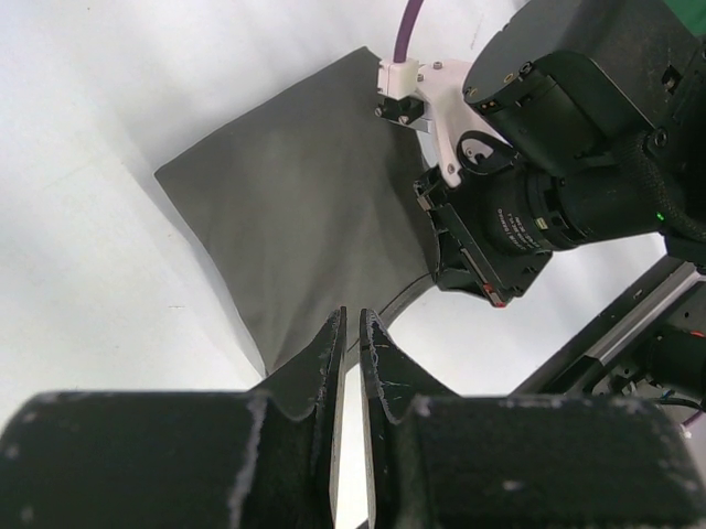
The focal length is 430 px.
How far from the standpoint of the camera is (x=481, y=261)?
10.71 inches

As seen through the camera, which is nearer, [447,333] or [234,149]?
[234,149]

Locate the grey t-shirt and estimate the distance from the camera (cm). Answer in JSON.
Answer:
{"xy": [298, 233], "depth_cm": 30.6}

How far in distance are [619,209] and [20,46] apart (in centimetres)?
37.4

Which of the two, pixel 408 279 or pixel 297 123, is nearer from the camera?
pixel 297 123

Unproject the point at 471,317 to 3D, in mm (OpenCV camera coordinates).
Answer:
(108, 47, 405)

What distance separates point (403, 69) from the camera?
0.804 ft

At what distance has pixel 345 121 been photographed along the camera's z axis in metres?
0.301

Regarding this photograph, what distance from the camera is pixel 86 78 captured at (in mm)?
297

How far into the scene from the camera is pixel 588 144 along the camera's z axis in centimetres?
17.7

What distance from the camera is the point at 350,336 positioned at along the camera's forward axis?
1.060 feet

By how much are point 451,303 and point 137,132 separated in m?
0.292

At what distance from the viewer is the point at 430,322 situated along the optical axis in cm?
39.2

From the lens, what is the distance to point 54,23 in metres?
0.289

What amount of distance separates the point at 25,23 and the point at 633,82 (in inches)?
14.06

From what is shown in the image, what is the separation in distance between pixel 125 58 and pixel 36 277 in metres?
0.166

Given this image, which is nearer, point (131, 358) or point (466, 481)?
point (466, 481)

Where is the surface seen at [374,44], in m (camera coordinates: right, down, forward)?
(0.015, -0.186, 0.357)
